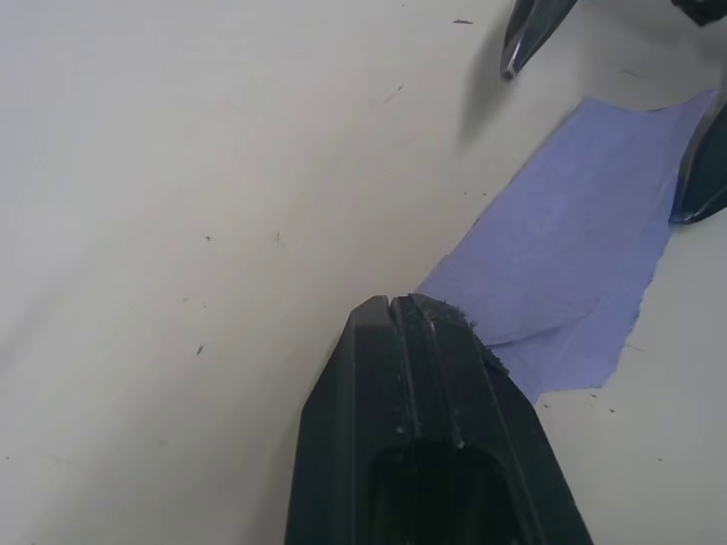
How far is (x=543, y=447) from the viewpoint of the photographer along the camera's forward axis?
0.06m

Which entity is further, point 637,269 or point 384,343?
point 637,269

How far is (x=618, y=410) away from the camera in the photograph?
3.75 inches

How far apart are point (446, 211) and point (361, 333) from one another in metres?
0.06

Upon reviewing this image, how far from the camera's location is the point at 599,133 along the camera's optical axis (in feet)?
0.43

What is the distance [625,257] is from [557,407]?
0.144 feet

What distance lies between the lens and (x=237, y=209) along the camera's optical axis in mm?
121

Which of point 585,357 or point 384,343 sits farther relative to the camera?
point 585,357

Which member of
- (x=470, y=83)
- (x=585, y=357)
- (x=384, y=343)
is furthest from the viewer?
(x=470, y=83)

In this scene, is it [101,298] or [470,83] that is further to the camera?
[470,83]

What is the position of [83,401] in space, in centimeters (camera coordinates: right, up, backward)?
(-6.0, -2.8, -9.4)

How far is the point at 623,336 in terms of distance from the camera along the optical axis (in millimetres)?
102

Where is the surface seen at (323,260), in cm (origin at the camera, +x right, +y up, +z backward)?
(-1.0, 0.3, -11.3)

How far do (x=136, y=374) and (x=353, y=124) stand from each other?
91mm

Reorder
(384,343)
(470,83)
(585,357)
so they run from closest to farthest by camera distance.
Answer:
1. (384,343)
2. (585,357)
3. (470,83)

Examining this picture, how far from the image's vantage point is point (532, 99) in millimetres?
144

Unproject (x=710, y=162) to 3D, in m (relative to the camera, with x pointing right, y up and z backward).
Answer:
(0.085, 0.027, -0.109)

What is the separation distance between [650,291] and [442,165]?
63 millimetres

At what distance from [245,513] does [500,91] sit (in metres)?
0.14

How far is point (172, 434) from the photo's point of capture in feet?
0.30

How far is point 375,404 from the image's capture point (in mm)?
60

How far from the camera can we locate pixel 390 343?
6.9cm

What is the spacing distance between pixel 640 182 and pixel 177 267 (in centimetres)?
12.6
